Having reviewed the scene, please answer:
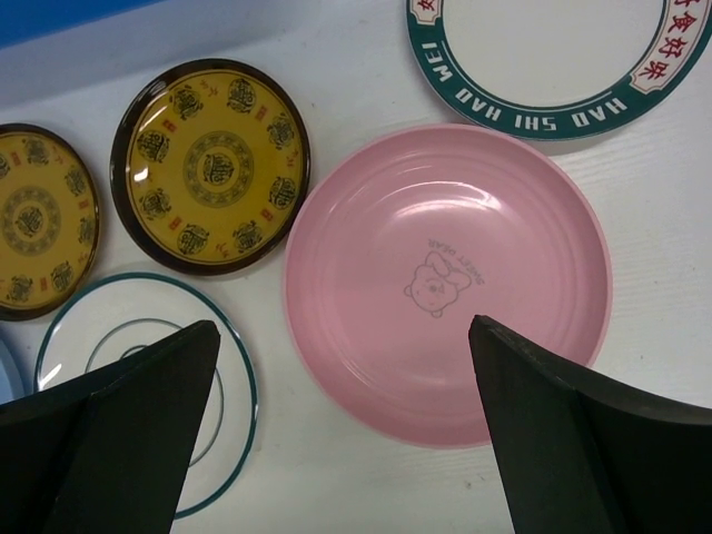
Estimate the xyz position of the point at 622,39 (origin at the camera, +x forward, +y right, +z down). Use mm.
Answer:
(278, 169, -148)

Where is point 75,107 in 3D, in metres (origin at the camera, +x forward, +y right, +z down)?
(0.347, -0.226, -0.130)

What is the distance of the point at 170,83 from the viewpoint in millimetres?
320

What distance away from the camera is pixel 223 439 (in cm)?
32.5

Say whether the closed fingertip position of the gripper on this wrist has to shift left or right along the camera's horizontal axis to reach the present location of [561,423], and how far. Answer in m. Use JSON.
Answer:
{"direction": "right", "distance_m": 0.043}

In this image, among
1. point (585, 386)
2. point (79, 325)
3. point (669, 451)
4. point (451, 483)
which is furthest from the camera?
point (79, 325)

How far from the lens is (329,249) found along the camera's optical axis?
31.0 cm

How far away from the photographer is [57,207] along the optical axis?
34.6cm

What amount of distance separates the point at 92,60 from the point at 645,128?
40.6cm

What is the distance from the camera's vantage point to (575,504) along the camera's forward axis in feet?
0.253

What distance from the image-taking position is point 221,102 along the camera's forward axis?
0.320 m

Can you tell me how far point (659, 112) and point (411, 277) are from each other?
0.188m

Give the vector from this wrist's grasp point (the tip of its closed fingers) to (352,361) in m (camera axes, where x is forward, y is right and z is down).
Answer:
(0.160, 0.001, 0.044)

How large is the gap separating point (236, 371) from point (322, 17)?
0.864 ft

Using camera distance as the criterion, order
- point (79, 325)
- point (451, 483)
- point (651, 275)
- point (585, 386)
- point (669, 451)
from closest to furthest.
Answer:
point (669, 451), point (585, 386), point (651, 275), point (451, 483), point (79, 325)

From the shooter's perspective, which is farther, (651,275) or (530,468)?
(651,275)

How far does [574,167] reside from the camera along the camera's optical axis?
0.931ft

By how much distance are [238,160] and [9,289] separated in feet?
0.728

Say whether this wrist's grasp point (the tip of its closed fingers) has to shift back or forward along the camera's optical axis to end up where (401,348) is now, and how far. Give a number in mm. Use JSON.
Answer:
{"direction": "forward", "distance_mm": 154}

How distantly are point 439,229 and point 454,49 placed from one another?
122 mm

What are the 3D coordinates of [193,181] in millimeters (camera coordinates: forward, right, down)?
(326, -123, -66)

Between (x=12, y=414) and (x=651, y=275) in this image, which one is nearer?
(x=12, y=414)

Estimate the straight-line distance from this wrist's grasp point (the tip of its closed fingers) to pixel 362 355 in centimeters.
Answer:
16.4

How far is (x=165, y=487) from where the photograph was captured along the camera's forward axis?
0.354 ft

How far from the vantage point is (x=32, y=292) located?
0.350 m

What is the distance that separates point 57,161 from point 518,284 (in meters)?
0.363

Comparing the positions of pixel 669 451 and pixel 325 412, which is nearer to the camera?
pixel 669 451
